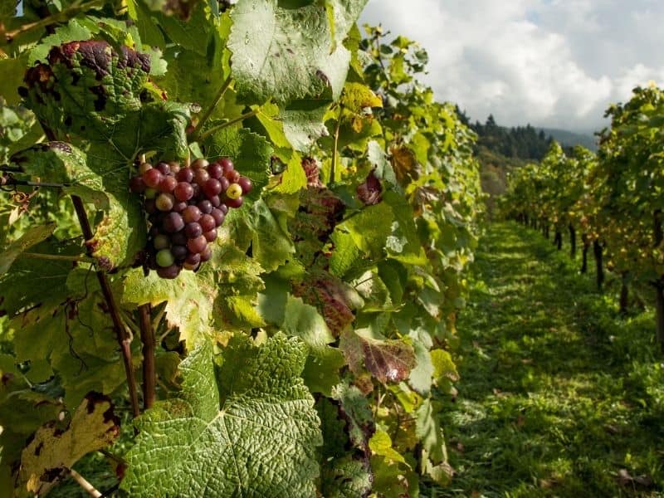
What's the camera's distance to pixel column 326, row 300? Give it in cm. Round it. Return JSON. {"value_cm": 93}
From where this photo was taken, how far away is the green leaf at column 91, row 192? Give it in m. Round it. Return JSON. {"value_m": 0.53}
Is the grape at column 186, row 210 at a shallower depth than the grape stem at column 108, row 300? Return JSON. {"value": true}
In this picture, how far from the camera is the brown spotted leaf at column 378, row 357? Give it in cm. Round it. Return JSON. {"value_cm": 99}
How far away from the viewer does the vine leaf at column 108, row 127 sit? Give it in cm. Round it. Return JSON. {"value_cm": 56}
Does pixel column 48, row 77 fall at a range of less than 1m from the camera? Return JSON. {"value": true}
